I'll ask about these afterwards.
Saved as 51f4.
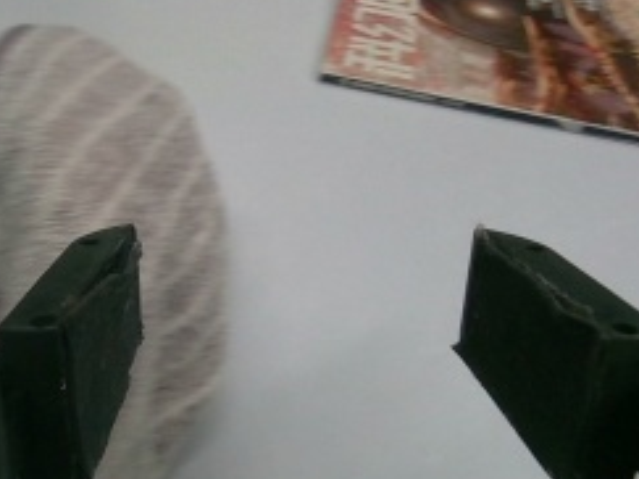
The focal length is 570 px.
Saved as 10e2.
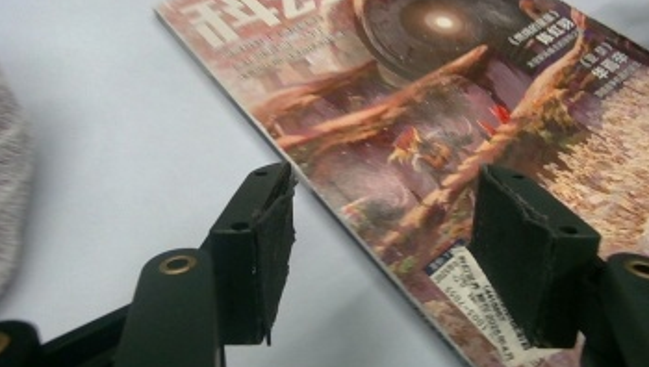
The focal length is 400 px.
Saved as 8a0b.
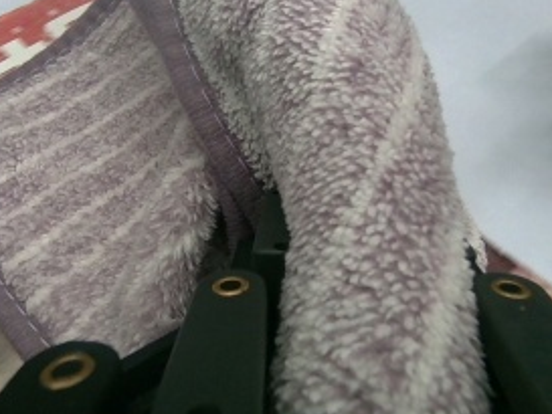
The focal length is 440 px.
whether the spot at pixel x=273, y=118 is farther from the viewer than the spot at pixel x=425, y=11 no
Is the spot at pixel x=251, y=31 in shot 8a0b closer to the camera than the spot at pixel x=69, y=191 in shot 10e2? yes
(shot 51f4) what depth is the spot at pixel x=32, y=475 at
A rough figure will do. around 7 cm
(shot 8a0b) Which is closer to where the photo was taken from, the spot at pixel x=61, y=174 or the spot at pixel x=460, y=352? the spot at pixel x=460, y=352
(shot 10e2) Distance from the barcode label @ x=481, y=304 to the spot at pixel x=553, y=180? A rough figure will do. around 6 cm
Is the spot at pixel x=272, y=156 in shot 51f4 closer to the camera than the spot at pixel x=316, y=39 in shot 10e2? no
